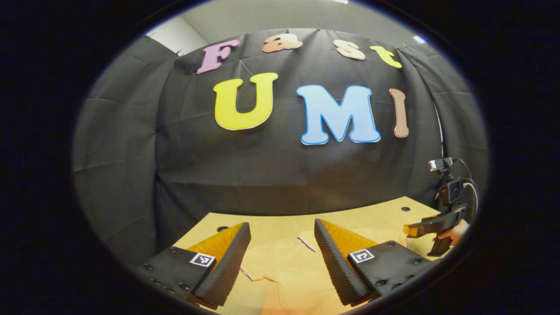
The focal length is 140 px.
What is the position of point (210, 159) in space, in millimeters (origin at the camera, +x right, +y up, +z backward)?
(-355, 12, -663)

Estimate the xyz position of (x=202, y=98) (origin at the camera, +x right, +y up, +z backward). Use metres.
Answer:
(-0.449, 0.412, -0.650)

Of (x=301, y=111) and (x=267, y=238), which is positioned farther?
(x=301, y=111)

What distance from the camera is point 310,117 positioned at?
0.623 m

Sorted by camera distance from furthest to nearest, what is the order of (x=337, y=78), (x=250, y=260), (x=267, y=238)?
1. (x=337, y=78)
2. (x=267, y=238)
3. (x=250, y=260)

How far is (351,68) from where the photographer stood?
1.923 feet

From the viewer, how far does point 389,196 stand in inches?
23.72

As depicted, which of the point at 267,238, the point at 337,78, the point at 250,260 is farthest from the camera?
the point at 337,78

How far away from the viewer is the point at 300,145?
0.642 m

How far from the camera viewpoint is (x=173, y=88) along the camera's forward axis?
653 mm

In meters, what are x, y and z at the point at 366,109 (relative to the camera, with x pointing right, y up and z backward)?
(0.448, 0.302, -0.573)

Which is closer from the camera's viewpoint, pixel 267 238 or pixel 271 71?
pixel 267 238

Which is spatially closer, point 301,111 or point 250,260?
point 250,260

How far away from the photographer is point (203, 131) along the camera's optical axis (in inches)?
25.87

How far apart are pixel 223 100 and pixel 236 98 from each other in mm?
78

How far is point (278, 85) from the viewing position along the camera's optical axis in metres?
0.630

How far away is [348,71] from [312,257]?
40.33 inches

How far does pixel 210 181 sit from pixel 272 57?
2.931 ft

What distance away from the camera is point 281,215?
662 mm

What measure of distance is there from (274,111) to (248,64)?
418mm

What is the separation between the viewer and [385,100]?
55.4 centimetres

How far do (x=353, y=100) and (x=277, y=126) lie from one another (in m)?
0.428

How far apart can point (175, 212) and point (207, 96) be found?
87.1 centimetres
